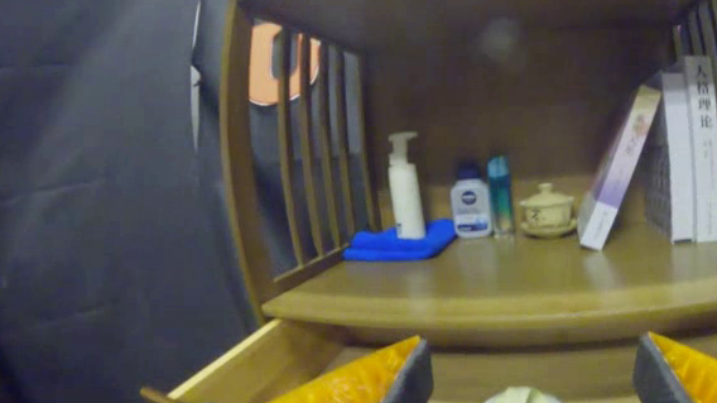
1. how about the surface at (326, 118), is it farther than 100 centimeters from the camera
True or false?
false
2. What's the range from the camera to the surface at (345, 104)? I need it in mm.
653 millimeters.
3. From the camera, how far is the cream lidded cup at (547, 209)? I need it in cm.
It's 52.7 centimeters away.
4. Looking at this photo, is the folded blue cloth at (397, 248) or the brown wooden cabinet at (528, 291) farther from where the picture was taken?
The folded blue cloth is the more distant one.
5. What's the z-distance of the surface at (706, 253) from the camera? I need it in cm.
32.5 centimeters from the camera.
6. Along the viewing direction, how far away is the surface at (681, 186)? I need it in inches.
14.3 inches from the camera.
